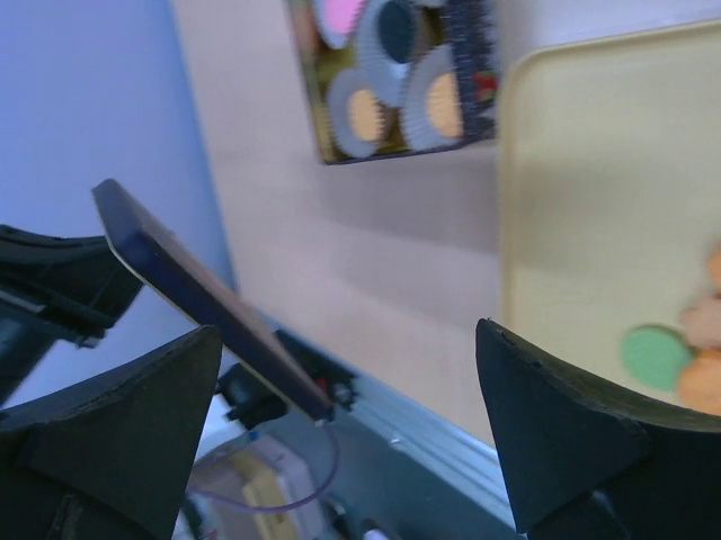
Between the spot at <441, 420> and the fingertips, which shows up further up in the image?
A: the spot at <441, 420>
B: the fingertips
B
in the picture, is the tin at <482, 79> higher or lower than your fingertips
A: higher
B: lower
A
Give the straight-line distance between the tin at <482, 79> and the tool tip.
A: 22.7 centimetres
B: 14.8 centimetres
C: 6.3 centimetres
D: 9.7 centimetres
A
